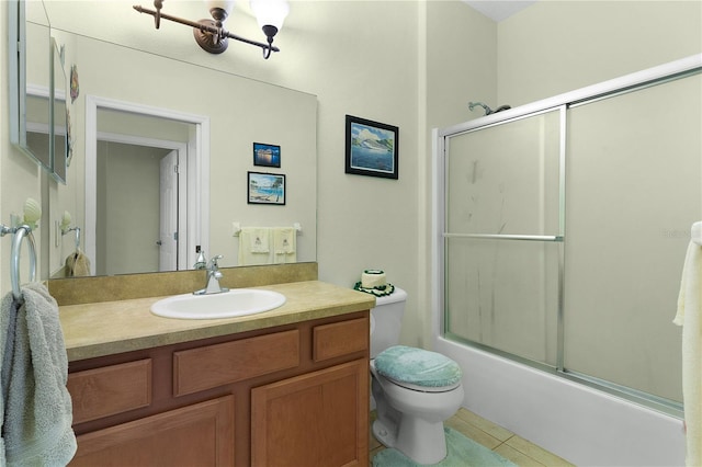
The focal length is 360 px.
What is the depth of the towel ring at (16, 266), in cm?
62.9
